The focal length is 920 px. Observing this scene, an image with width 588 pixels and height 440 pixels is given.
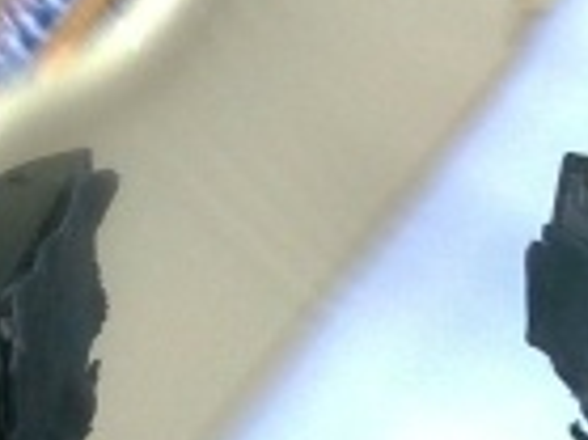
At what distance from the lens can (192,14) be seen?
21.7 centimetres

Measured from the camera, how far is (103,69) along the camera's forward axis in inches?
7.91

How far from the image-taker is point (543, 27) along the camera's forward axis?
32.8 cm

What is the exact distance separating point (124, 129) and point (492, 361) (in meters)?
0.128

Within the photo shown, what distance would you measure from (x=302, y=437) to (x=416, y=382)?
40 millimetres

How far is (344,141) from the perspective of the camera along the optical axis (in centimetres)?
28.5

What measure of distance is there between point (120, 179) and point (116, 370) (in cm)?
6.1

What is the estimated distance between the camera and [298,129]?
26.7 cm

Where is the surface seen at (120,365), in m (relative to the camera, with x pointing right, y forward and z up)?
(-0.049, 0.259, -0.041)

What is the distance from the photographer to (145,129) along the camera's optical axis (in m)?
0.228

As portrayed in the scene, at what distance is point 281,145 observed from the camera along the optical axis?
266mm

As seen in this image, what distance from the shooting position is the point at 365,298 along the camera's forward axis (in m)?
0.307

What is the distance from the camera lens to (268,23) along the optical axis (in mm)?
243

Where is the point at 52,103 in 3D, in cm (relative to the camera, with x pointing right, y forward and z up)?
(-5.2, 19.4, 2.5)

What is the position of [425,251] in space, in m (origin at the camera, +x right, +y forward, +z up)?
(0.042, 0.305, -0.010)
